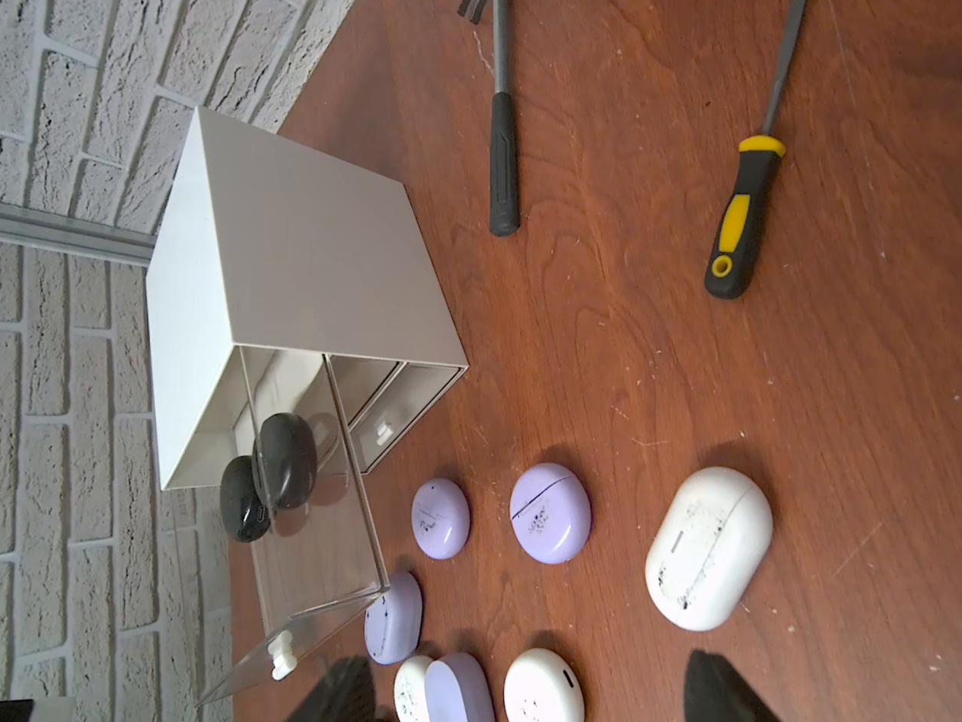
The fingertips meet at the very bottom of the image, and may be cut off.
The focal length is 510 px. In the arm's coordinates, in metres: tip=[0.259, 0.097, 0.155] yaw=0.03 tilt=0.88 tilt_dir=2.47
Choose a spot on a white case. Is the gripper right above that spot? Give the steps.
White case: pixel (706, 551)
Where the gripper would land: (787, 551)
Offset right in the picture ≈ -0.023 m
Offset up in the picture ≈ 0.000 m
Picture right, in the arm's axes = (cos(yaw), sin(yaw)) = (cos(0.03), sin(0.03)) = (1.000, 0.030)
Picture up, in the arm's axes = (-sin(yaw), cos(yaw)) = (-0.030, 1.000)
Move = offset right × picture right + offset up × picture up = -0.023 × (1.000, 0.030) + 0.000 × (-0.030, 1.000) = (-0.023, -0.001) m
Target = tip + move = (0.259, 0.097) + (-0.023, -0.001) = (0.236, 0.096) m
Distance to move = √((-0.023)² + (-0.001)²) = 0.023 m
Lined up (within 0.02 m)? 0.023 ≥ 0.02, so no
